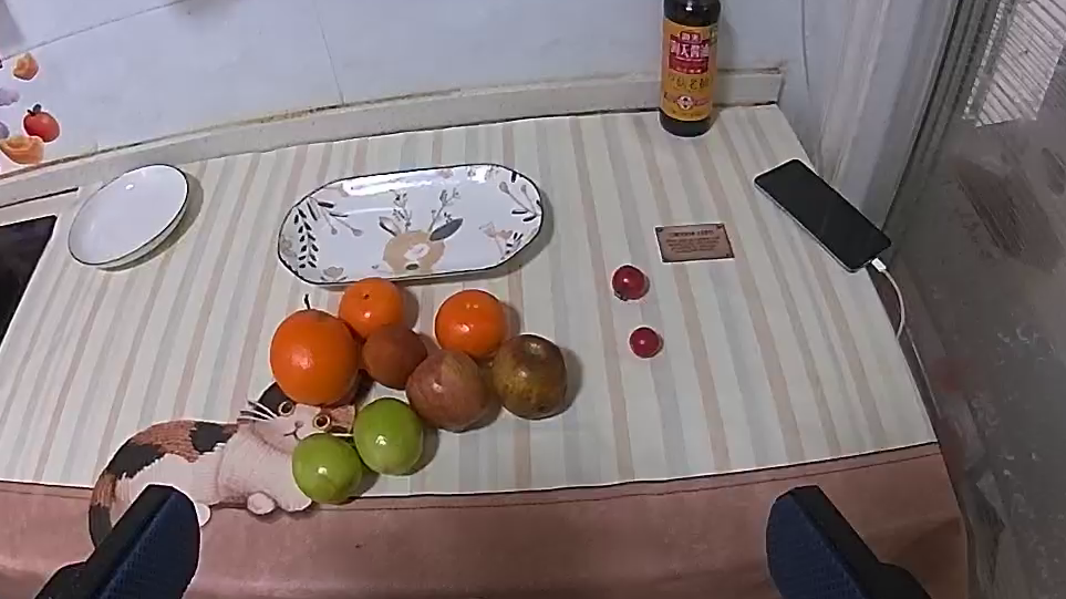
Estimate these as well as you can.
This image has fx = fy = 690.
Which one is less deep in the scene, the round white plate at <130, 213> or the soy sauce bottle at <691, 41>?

The soy sauce bottle

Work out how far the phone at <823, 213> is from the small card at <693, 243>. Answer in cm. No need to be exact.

15 centimetres

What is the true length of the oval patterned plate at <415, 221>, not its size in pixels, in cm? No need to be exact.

28 centimetres

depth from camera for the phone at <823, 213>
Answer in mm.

665 millimetres

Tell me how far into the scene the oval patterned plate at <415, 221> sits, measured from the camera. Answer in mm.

723 millimetres

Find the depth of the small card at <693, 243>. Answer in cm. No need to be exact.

67 centimetres

